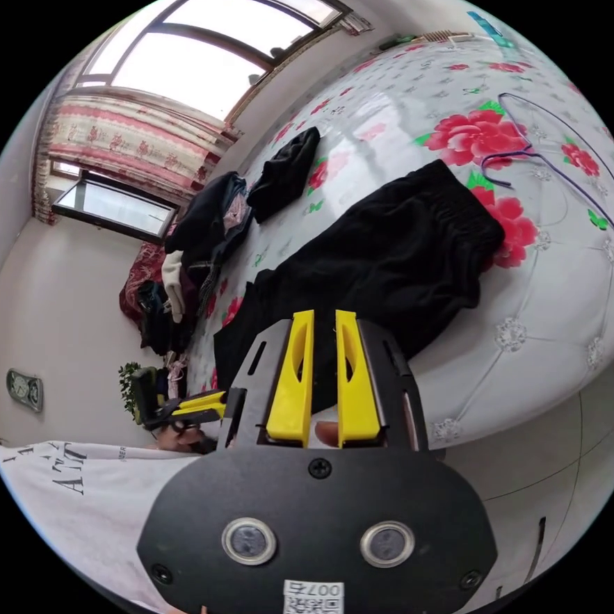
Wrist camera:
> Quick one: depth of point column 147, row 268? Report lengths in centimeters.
139.2 cm
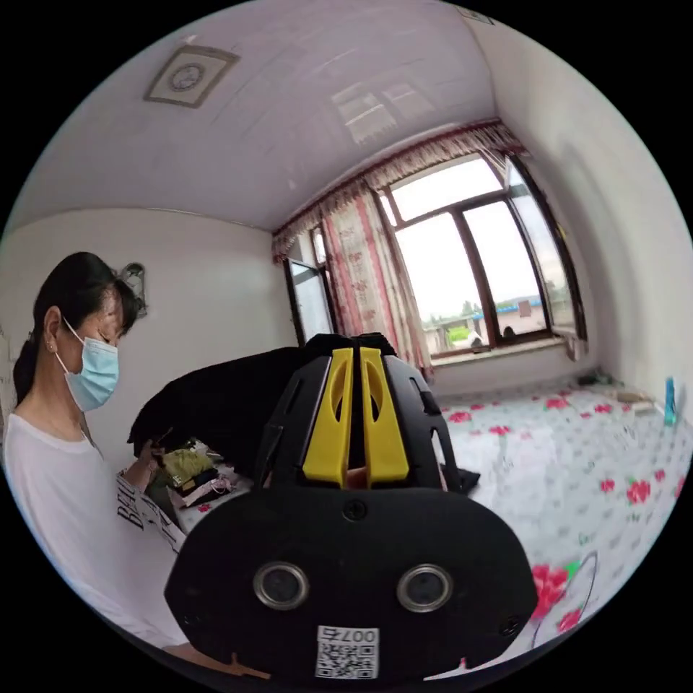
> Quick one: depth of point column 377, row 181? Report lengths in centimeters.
160.8 cm
